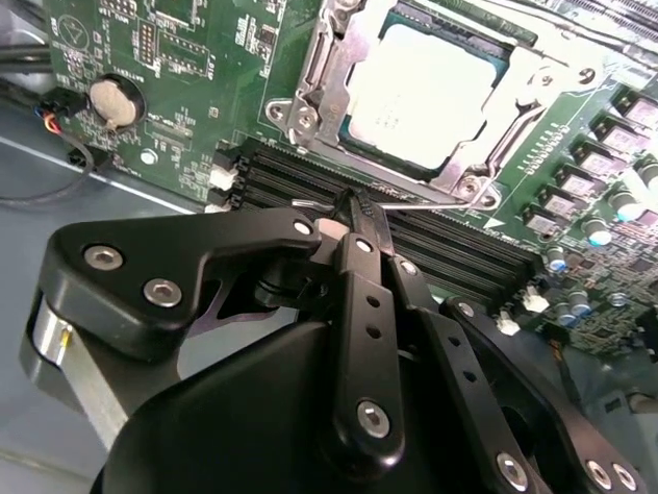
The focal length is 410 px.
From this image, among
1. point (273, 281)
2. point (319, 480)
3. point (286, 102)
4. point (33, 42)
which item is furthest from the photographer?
point (33, 42)

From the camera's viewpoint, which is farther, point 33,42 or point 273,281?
point 33,42

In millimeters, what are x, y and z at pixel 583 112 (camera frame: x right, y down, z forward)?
(89, -47, 143)

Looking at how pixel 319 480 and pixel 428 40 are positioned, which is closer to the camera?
pixel 319 480

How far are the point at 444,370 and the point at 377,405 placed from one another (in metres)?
0.023

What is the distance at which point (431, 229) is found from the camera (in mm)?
189

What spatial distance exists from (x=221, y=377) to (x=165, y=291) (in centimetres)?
1.9

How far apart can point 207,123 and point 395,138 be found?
0.081m

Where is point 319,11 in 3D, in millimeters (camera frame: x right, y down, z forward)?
(-3, -80, 139)

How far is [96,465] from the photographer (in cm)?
12.4

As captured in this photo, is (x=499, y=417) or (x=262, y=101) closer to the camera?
(x=499, y=417)

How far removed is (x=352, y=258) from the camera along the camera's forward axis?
113 mm

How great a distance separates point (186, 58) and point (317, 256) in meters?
0.101

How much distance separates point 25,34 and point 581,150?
0.239 meters

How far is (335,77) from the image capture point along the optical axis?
145mm

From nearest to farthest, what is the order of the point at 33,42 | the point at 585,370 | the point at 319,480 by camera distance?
the point at 319,480 < the point at 33,42 < the point at 585,370

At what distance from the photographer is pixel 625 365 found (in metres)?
0.217

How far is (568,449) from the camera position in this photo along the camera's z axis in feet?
0.275

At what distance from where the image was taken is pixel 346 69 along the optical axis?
14.3 centimetres

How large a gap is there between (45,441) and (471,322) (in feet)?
0.432

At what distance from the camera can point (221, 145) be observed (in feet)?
0.568

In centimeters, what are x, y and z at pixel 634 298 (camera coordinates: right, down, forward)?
(14.5, 2.4, 19.4)

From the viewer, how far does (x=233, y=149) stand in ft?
0.552
